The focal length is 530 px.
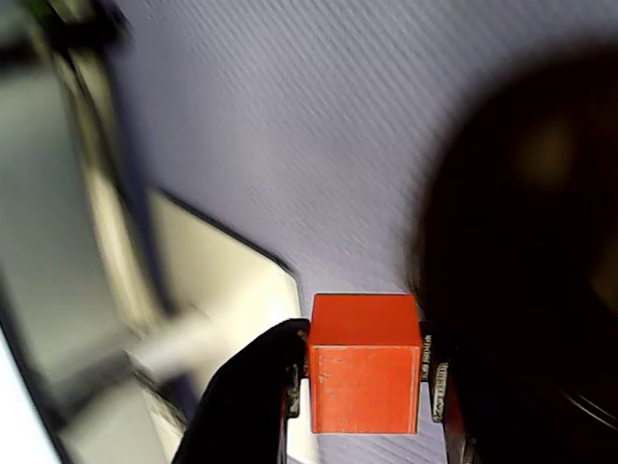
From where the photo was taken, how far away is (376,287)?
224 mm
